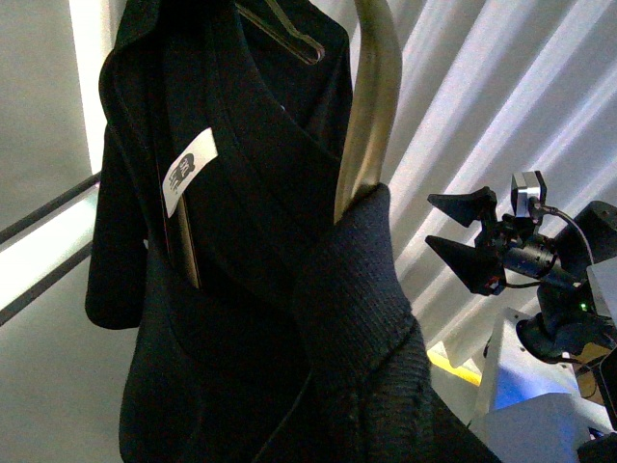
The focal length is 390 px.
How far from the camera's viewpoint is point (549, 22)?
3.134 ft

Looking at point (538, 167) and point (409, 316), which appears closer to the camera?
point (409, 316)

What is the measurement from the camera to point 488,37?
40.70 inches

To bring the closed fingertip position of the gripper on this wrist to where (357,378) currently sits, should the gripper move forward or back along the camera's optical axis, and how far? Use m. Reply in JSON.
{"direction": "back", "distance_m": 0.035}

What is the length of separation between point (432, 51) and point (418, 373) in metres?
1.256

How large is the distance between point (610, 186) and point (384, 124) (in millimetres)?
1397

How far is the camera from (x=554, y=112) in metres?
1.105

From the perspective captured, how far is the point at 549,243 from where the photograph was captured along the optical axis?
47.0 centimetres

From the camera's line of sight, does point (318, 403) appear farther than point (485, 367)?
No

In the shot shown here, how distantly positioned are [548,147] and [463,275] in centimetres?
96.5

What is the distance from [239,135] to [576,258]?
1.526 ft

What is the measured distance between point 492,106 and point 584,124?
25.0 cm

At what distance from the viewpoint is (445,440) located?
58 millimetres

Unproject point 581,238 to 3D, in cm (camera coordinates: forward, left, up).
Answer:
(42.0, -30.2, -0.2)

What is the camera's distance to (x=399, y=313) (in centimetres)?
7.0

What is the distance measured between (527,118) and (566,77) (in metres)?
0.148

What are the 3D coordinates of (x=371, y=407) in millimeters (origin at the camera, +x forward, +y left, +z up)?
(65, -11, -29)

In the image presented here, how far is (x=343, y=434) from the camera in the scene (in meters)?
0.059

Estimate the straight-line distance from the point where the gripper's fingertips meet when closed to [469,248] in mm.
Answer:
381

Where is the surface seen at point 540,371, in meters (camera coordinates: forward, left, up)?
(0.553, -0.337, -0.196)

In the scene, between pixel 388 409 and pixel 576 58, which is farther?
pixel 576 58

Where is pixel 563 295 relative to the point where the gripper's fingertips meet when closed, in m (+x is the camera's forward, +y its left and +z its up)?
(0.398, -0.324, -0.059)

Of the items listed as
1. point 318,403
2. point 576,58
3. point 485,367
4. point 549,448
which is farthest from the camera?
point 576,58

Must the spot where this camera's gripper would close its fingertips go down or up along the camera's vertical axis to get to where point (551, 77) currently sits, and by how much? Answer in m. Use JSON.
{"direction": "up", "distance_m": 0.459}

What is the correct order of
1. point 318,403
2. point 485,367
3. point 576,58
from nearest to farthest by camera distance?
point 318,403, point 485,367, point 576,58

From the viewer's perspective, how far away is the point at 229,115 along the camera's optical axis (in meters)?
0.141

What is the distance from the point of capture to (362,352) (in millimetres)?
70
